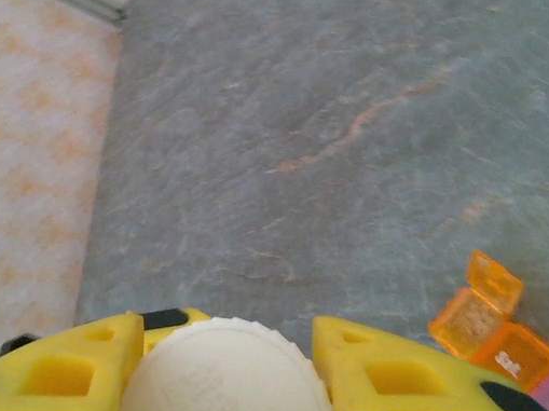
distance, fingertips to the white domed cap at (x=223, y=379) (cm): 1.8
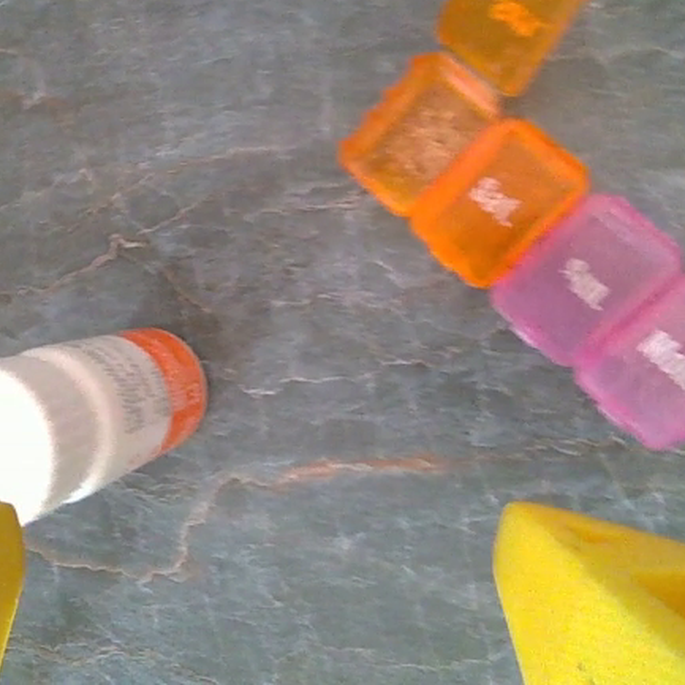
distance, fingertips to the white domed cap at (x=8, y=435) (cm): 7.9
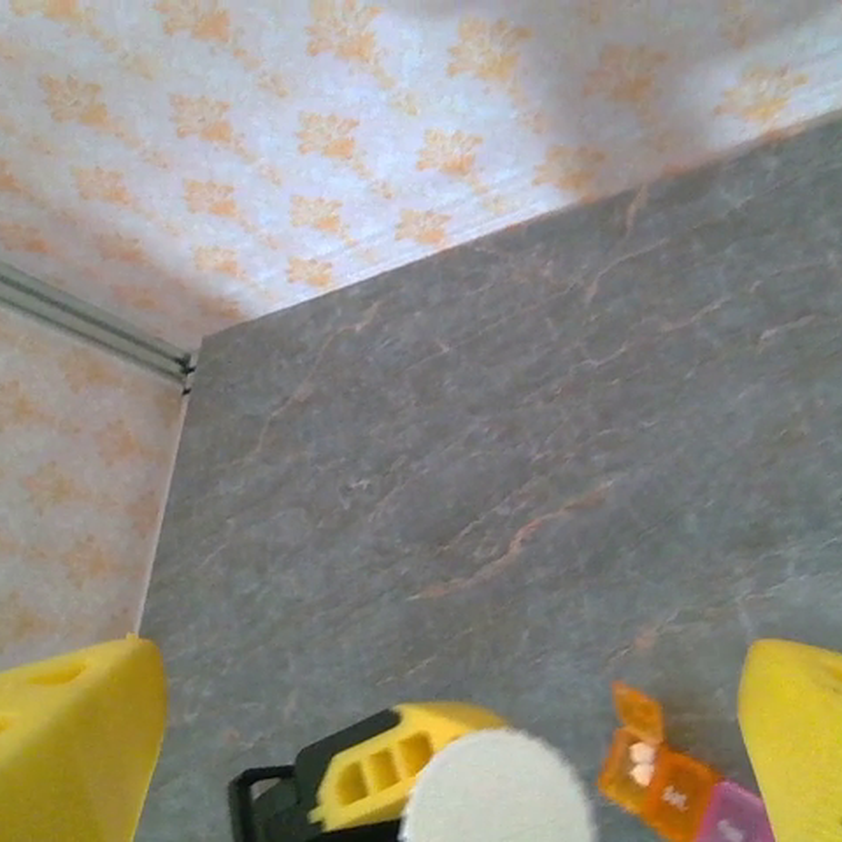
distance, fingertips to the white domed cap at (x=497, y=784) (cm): 7.4
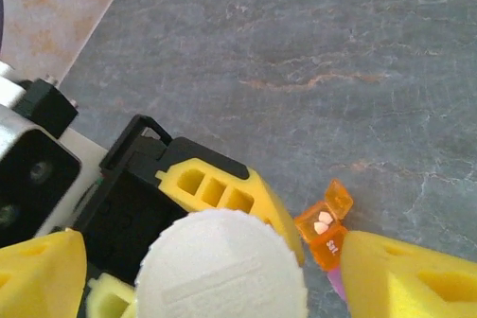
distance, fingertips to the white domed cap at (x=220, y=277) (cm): 0.9
